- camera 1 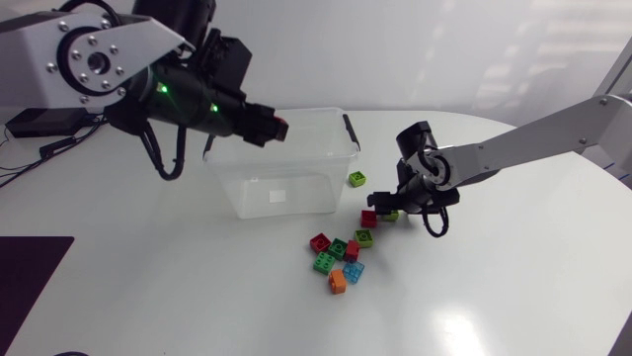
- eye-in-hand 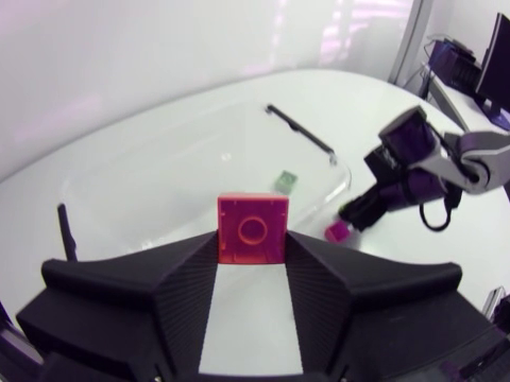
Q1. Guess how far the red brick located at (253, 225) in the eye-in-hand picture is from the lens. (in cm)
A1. 10.3 cm

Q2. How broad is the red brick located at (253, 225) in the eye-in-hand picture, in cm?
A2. 3.0 cm

